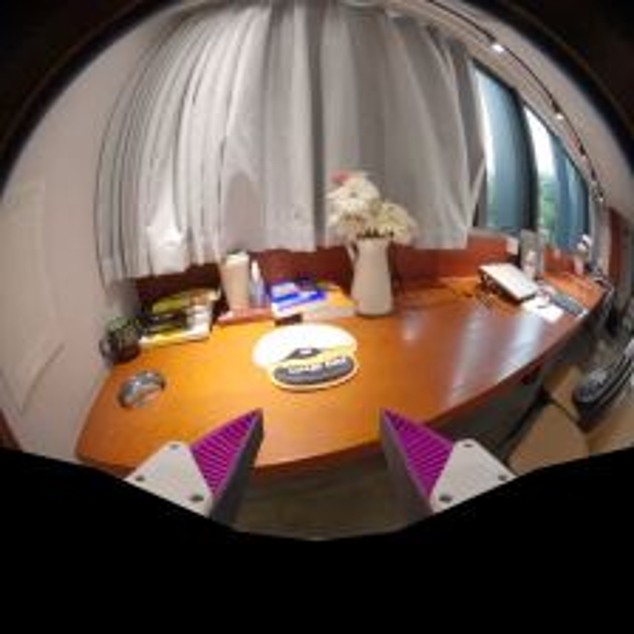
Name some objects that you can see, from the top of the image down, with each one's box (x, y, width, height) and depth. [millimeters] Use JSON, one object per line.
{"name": "white flower", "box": [328, 173, 51, 42], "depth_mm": 536}
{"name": "white flower", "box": [374, 201, 42, 42], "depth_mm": 549}
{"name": "white flower", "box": [337, 218, 31, 23], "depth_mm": 584}
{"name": "white flower vase", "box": [345, 238, 48, 76], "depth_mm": 673}
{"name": "beige tumbler", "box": [218, 252, 31, 59], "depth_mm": 646}
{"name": "clear spray bottle", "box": [249, 260, 17, 49], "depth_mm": 672}
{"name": "silver laptop", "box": [478, 263, 60, 40], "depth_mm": 813}
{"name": "blue book", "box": [269, 275, 59, 45], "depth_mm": 697}
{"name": "black mug", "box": [99, 317, 43, 45], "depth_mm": 476}
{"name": "round mouse pad", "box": [255, 325, 104, 66], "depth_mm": 521}
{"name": "silver metal ring", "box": [119, 371, 45, 37], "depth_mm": 391}

